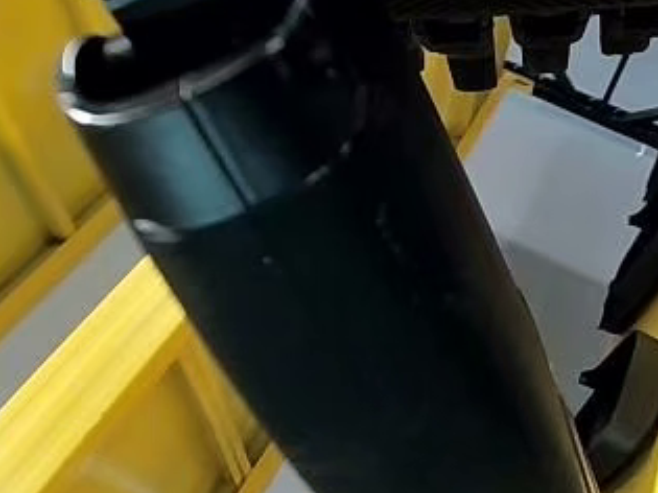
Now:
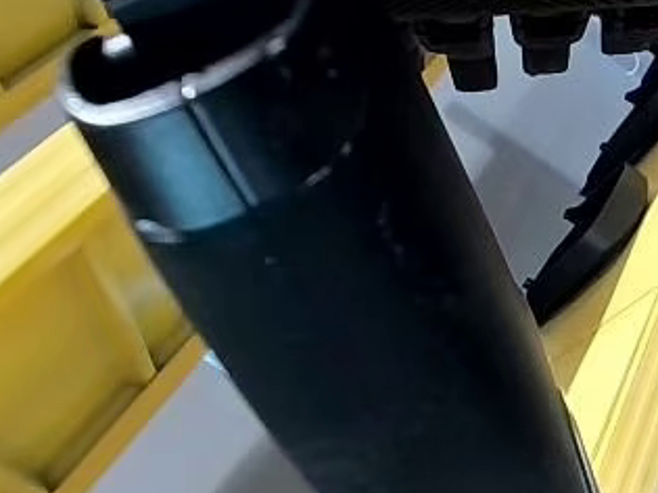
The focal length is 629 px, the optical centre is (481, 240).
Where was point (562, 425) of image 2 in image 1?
on the gripper
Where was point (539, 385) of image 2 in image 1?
on the gripper
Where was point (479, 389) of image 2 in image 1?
on the gripper
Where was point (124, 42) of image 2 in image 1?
on the gripper
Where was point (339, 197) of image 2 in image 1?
on the gripper
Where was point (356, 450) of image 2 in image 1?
on the gripper
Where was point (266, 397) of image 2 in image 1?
on the gripper
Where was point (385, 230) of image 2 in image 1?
on the gripper
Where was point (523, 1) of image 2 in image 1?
on the gripper
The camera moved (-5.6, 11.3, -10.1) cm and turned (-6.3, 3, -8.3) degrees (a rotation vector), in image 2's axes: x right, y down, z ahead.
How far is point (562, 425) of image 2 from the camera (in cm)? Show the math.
Same point in image 1: it moves with the camera, so can't triangulate
Estimated depth ≈ 8.4 cm
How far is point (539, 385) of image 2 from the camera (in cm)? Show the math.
Same point in image 1: it moves with the camera, so can't triangulate
Estimated depth ≈ 7.9 cm
